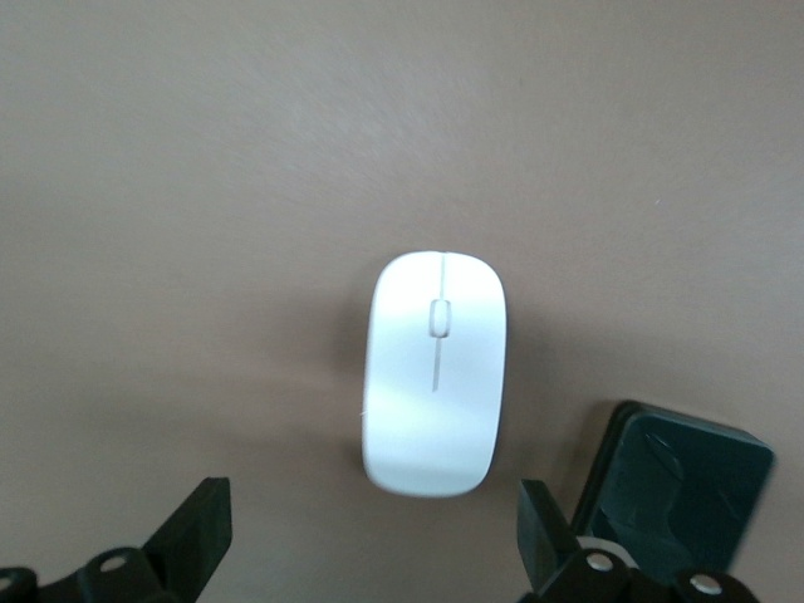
Along the gripper's pointing direction, the mouse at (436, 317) lies ahead of the fingertips by 5 centimeters.
With respect to the fingers, the mouse is located on the right.
Aiming the end effector at the mouse requires, in the camera image, a move up.
